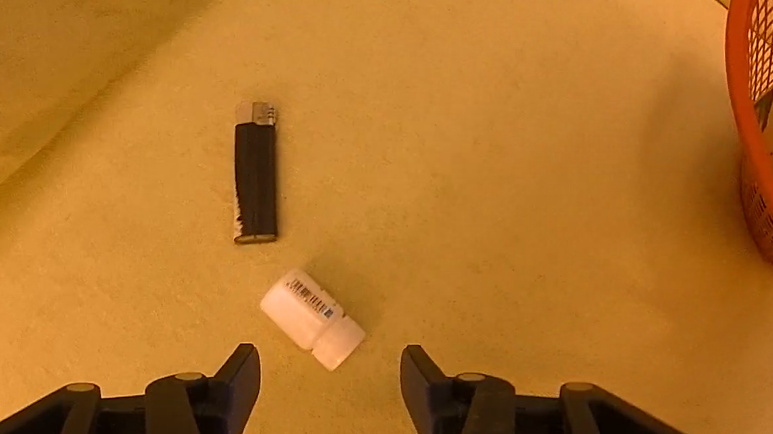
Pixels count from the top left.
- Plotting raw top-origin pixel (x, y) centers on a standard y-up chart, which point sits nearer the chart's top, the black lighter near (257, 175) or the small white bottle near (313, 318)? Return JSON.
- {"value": "the small white bottle"}
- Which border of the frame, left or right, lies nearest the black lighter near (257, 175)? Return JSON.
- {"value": "left"}
